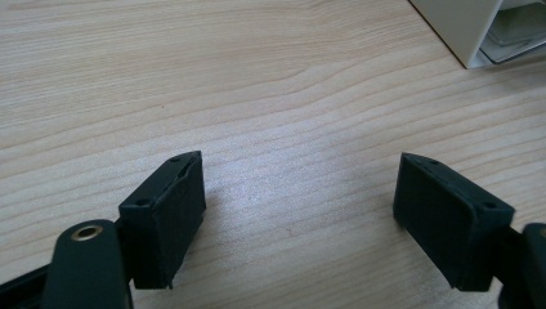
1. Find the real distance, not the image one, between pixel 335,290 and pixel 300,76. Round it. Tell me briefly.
roughly 0.10 m
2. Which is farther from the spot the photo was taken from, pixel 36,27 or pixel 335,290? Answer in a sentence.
I'd go with pixel 36,27.
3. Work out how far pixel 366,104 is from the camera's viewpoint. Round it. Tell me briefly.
0.13 m from the camera.
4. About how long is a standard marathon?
About 42 kilometres
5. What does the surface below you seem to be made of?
Wood, or a wood-look laminate
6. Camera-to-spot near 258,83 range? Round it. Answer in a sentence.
I'd estimate 0.14 m.
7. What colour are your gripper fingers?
Black
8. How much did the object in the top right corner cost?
I can't tell its price from the photo.
